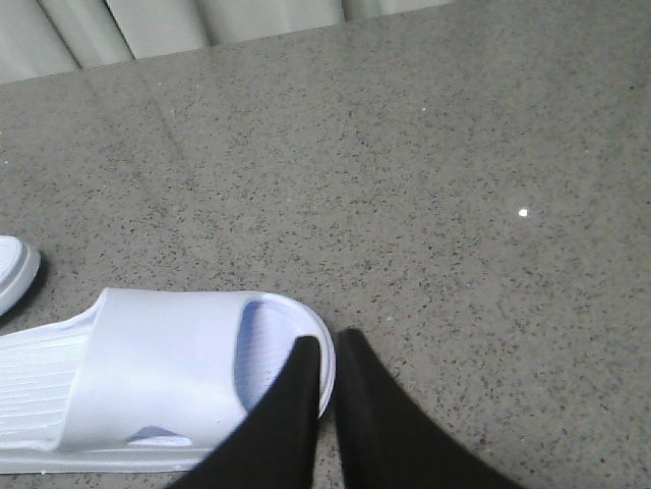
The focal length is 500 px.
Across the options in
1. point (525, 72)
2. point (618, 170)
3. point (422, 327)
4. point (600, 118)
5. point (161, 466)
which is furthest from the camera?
point (525, 72)

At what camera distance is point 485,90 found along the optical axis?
440 mm

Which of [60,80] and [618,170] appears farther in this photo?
[60,80]

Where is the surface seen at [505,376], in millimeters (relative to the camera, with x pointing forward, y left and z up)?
(264, -93, -75)

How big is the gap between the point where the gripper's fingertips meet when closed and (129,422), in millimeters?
164

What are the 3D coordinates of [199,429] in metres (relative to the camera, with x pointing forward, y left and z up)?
(0.239, 0.062, -0.093)

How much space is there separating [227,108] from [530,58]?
292mm

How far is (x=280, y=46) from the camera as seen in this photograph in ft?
1.88

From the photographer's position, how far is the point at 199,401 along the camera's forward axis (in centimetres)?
24.1

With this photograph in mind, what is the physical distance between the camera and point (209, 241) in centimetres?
37.6

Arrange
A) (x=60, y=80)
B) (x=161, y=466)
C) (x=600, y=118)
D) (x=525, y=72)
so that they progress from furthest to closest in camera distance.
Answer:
1. (x=60, y=80)
2. (x=525, y=72)
3. (x=600, y=118)
4. (x=161, y=466)

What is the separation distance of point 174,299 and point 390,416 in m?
0.23

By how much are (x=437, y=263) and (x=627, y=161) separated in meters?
0.16

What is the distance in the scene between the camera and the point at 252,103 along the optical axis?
0.50 meters

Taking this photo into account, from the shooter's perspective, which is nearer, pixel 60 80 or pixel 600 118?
pixel 600 118

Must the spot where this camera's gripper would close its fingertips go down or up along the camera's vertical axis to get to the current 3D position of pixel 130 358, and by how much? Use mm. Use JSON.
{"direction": "down", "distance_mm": 29}

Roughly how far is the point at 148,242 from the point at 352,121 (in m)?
0.20

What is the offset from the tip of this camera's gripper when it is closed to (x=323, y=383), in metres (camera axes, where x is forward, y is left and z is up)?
(0.134, 0.003, -0.043)

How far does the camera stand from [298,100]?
0.49m

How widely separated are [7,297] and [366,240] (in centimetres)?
25.1

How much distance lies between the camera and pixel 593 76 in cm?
42.4

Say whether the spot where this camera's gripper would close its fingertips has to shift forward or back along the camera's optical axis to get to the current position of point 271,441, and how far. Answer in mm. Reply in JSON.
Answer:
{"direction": "back", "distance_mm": 45}

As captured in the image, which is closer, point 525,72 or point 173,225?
point 173,225

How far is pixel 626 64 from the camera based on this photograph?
16.78 inches

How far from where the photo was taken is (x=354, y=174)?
39.6 centimetres

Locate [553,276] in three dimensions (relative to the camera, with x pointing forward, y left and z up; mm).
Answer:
(299, -134, -25)

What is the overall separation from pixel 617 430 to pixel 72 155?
49.6cm
